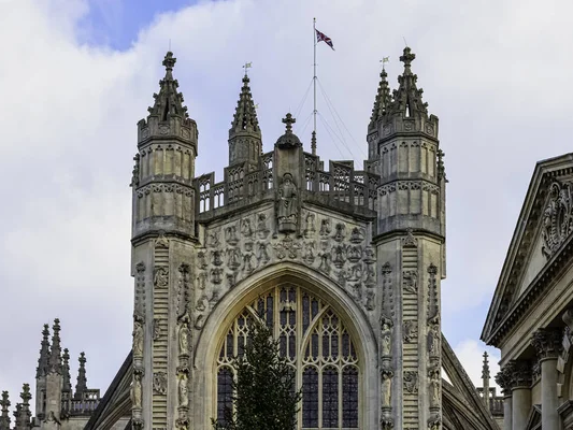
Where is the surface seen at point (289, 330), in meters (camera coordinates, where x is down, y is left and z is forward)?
(3.33, -0.09, 51.25)

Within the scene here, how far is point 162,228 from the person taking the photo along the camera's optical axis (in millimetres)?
51106

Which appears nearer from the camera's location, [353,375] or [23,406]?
[353,375]

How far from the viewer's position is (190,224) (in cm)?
5167

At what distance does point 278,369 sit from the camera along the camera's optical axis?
3844cm

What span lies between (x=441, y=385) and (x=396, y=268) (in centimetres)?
356

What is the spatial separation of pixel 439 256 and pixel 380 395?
439cm

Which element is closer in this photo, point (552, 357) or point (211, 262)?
point (552, 357)

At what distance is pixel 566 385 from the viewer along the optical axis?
3957cm

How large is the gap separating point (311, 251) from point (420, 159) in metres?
4.12

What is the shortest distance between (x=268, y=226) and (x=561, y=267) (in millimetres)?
15538

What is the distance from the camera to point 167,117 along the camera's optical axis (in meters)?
52.4

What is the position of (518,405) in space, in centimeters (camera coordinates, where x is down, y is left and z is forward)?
(472, -575, 4398)

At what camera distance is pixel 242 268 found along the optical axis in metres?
51.4

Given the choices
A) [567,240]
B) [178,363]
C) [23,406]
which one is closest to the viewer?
[567,240]

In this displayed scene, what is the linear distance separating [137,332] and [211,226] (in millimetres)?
3974

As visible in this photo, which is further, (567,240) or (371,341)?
(371,341)

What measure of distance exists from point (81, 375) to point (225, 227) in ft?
49.5

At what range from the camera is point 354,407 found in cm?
5096

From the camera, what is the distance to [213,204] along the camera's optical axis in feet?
172

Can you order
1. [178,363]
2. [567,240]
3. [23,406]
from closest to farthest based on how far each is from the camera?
[567,240] < [178,363] < [23,406]

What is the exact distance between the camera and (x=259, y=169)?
53.1 metres

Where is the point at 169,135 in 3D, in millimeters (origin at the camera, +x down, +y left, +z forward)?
(-2308, 3422, 51949)
